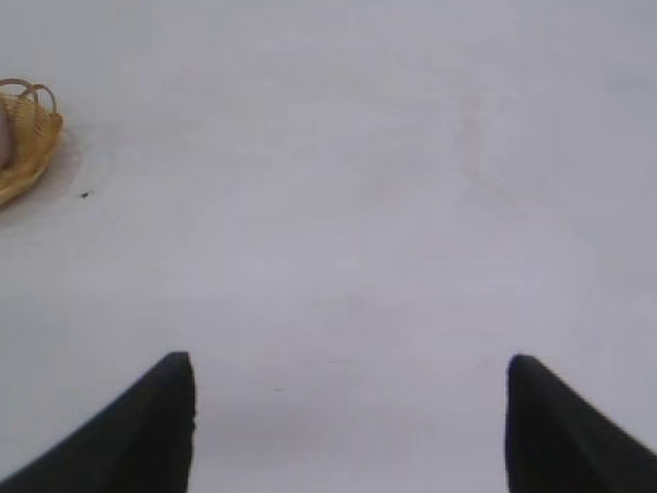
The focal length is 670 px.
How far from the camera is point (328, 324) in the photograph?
0.398 meters

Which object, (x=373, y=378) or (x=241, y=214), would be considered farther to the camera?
(x=241, y=214)

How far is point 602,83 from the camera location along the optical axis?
1.728ft

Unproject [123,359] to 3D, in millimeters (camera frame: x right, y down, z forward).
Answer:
(-116, 64, 391)

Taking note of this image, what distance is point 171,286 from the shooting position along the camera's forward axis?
42.2 centimetres

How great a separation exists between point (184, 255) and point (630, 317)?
0.898ft

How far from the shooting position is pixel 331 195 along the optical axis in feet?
1.521

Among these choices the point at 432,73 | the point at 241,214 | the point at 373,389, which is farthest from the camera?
the point at 432,73

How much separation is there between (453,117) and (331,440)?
0.882ft

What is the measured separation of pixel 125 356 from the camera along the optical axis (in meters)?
0.393

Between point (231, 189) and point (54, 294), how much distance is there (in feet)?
0.428

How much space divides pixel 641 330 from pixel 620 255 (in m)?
0.055

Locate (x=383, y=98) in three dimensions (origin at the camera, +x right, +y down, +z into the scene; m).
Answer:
(0.044, -0.117, 0.528)

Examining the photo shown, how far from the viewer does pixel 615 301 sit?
0.398 metres

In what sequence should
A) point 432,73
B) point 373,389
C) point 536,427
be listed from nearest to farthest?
point 536,427, point 373,389, point 432,73

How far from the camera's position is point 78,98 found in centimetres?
54.3

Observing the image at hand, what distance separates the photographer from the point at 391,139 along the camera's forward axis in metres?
0.497

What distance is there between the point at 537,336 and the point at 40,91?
424 mm

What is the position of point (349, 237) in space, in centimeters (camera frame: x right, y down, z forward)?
(1.4, -0.6, 43.9)

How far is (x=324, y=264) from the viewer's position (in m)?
0.427

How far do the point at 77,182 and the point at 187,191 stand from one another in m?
0.080

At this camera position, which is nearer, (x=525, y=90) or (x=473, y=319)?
(x=473, y=319)
